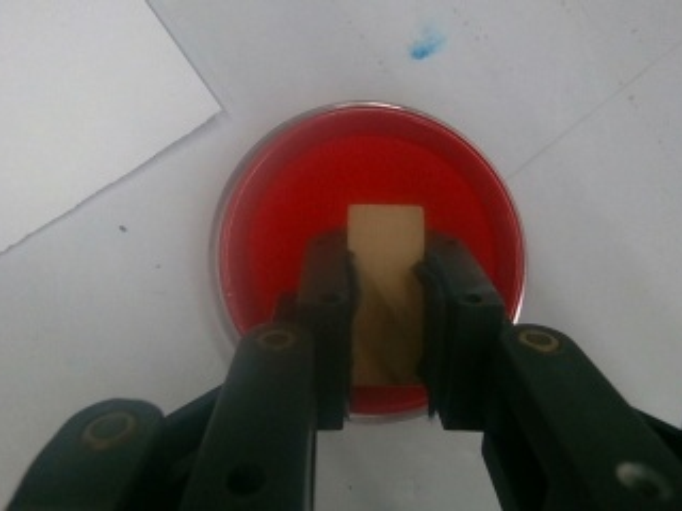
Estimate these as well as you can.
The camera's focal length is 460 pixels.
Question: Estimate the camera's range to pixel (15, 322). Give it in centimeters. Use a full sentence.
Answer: Measured from the camera, pixel (15, 322) is 11.3 cm away.

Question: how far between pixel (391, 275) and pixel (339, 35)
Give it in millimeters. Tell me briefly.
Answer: Straight-line distance, pixel (391, 275) to pixel (339, 35): 80 mm.

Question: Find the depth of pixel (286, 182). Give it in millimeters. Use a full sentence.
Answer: Pixel (286, 182) has a depth from the camera of 115 mm.

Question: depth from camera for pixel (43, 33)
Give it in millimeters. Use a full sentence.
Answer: Pixel (43, 33) appears at a camera distance of 122 mm.

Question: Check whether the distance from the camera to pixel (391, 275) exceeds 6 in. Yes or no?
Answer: No.

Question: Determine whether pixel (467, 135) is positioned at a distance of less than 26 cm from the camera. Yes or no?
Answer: Yes.

